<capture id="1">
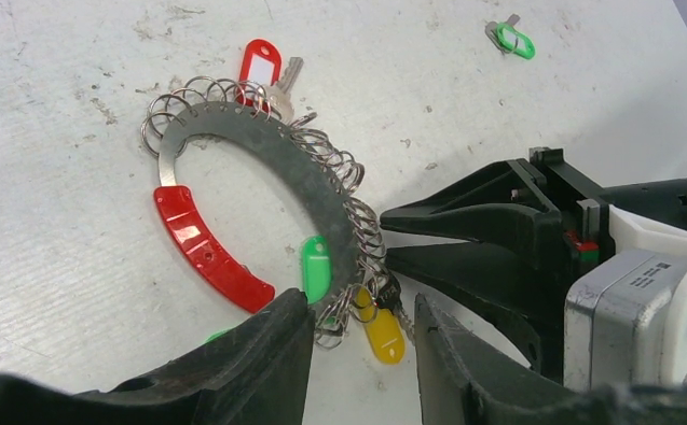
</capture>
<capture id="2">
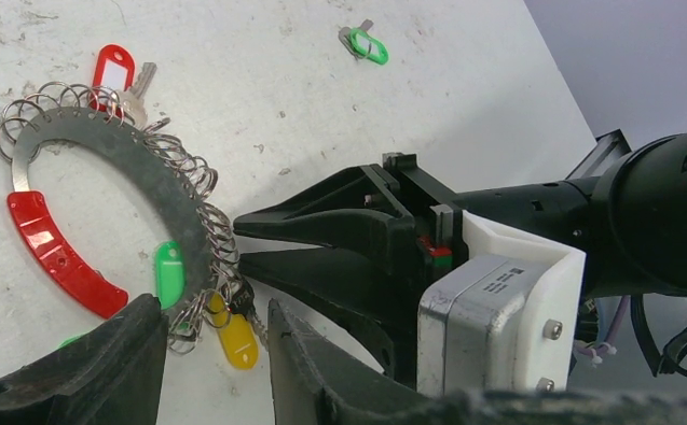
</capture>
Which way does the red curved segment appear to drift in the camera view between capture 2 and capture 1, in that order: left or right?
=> right
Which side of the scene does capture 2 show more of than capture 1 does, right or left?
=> right
